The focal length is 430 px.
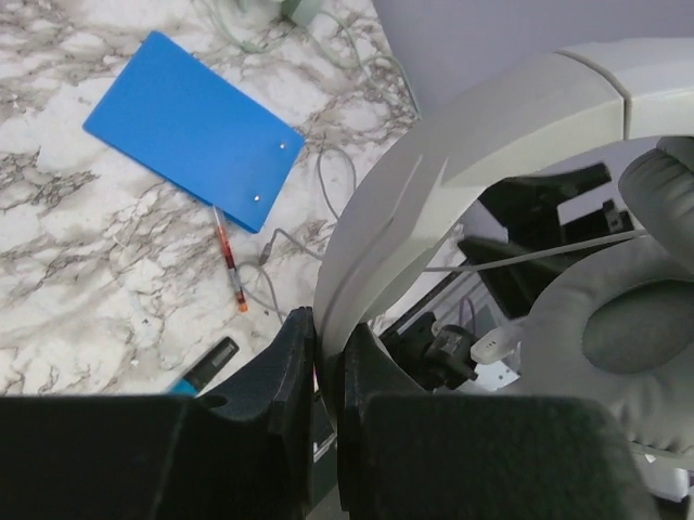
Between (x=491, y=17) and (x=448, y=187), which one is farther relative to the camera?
(x=491, y=17)

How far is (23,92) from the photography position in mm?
430

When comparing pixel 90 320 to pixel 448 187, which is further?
pixel 90 320

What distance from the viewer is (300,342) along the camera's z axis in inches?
4.23

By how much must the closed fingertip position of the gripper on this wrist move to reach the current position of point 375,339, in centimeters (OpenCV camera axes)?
(1.3, 0.1, -3.8)

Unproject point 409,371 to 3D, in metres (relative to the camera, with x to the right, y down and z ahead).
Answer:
(0.092, 0.167, 0.669)

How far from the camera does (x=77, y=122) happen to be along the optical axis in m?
0.457

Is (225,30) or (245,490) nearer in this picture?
(245,490)

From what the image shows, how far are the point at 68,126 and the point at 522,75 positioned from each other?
0.508 m

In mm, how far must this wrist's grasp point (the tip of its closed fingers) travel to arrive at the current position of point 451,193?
74

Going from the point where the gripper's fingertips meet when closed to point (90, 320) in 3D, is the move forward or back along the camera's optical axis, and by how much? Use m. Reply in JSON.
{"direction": "forward", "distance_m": 0.301}

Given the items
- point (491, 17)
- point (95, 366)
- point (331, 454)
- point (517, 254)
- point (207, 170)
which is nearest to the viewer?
point (517, 254)

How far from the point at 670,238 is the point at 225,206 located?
0.496 meters

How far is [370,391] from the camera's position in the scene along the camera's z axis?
0.077m

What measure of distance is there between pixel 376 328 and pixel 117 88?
49.0cm

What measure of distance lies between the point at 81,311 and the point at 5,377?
0.086 m

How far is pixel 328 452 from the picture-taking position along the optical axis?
2.023ft

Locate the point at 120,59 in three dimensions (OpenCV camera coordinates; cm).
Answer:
(-26.8, -24.0, 49.0)

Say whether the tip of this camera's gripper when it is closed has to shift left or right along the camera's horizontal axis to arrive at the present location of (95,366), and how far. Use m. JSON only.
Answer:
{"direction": "left", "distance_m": 0.265}

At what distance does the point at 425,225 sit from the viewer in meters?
0.092

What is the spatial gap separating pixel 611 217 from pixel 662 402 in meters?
0.237

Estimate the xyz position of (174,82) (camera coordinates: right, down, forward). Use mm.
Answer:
(-219, -226, 522)

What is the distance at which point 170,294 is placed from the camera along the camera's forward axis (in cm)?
50.4

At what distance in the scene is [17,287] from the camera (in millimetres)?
414

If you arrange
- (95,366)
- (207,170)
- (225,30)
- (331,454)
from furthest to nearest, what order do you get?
1. (331,454)
2. (225,30)
3. (207,170)
4. (95,366)

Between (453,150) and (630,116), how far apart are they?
0.034 metres

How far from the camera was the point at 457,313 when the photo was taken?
2.713 ft
